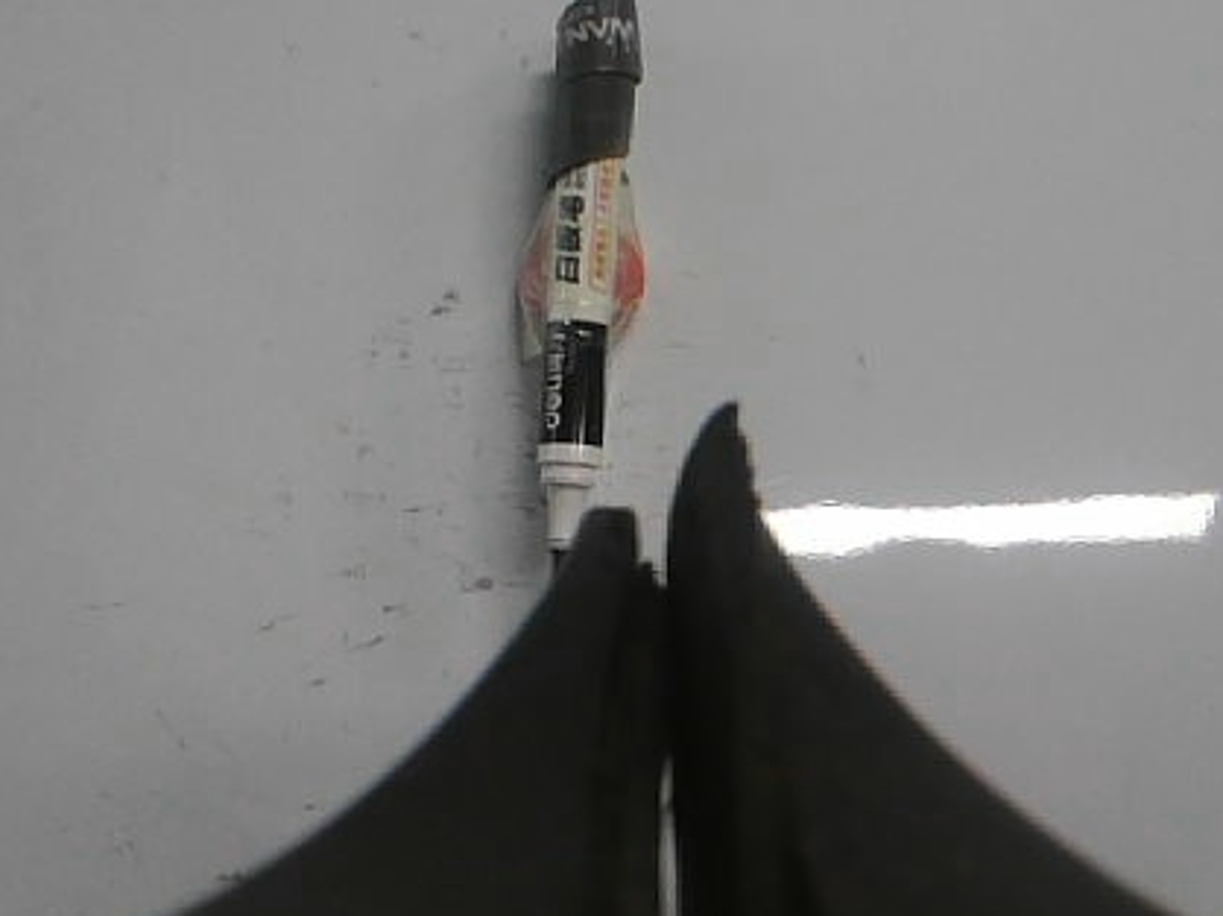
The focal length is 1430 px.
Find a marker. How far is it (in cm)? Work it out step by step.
Position in the image: (589, 256)
Opposite edges: (525, 275), (642, 275)
Size in pixels = 642 - 525 = 117 px
Real size ≈ 2.7 cm
Depth = focal length · real size / size in pixels = 1430 · 2.7 / 117 = 33.0 cm
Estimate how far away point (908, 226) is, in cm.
35.3
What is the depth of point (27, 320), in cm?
34.2
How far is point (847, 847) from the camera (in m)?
0.070
